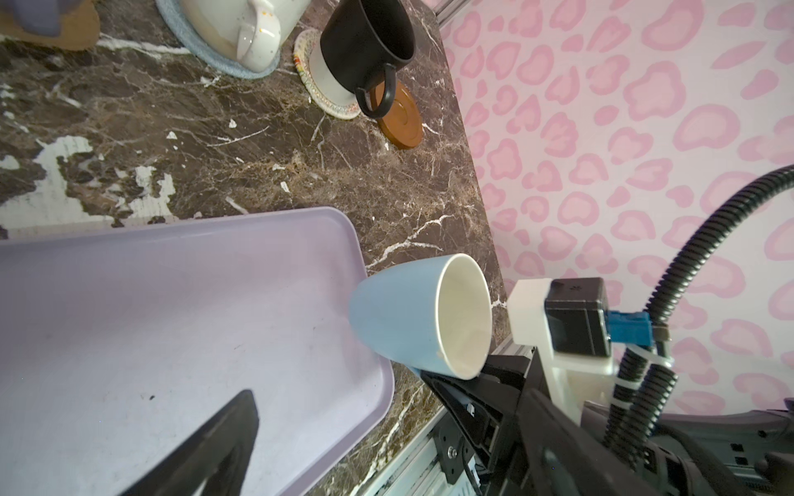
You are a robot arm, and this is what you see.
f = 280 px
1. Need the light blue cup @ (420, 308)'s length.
4.5 inches
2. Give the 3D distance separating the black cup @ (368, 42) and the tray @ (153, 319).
11.2 inches
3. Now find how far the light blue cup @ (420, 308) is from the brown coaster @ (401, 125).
13.2 inches
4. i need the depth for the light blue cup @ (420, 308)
7.4 inches
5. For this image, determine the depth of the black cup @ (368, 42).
10.6 inches
